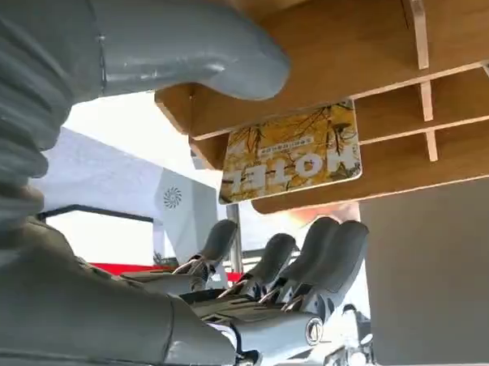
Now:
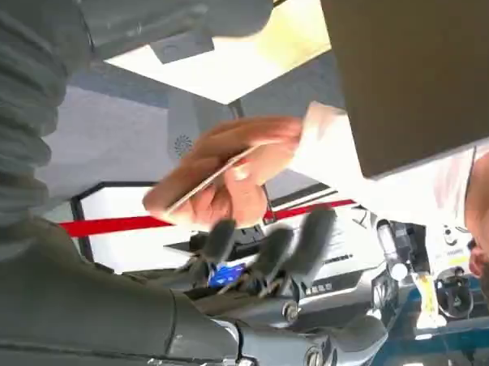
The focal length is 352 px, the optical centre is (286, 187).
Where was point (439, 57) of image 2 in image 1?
[451, 269]
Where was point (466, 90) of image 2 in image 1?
[471, 309]
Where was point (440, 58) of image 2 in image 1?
[452, 271]
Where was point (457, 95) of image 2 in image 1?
[463, 311]
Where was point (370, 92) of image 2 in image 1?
[389, 277]
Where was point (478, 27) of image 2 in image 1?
[485, 255]
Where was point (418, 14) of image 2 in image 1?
[438, 223]
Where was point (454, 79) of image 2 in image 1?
[462, 295]
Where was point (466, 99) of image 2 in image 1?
[471, 317]
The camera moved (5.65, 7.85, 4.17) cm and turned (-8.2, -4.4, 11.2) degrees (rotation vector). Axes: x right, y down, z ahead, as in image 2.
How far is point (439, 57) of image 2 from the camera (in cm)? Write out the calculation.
Same point in image 1: (451, 269)
Lens distortion: small
Corrected for the turn = (451, 269) rotated by (8.2, 4.4, -11.2) degrees = (490, 183)
Parallax in y = 183 − 57 = 126 px
Pixels from centre = 183 − 187 = -4 px
Depth = (focal length × move down − pixels from centre × move ahead) / parallax = (352 × 7.85 − (-4) × 4.17) / 126 = (2763.2 − (-16.68)) / 126 = 2779.88 / 126 = 22.1 cm
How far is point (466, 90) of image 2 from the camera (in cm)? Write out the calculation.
Same point in image 1: (471, 309)
Lens distortion: small
Corrected for the turn = (471, 309) rotated by (8.2, 4.4, -11.2) degrees = (516, 219)
Parallax in y = 219 − 90 = 129 px
Pixels from centre = 219 − 187 = 32 px
Depth = (focal length × move down − pixels from centre × move ahead) / parallax = (352 × 7.85 − 32 × 4.17) / 129 = (2763.2 − 133.44) / 129 = 2629.76 / 129 = 20.4 cm
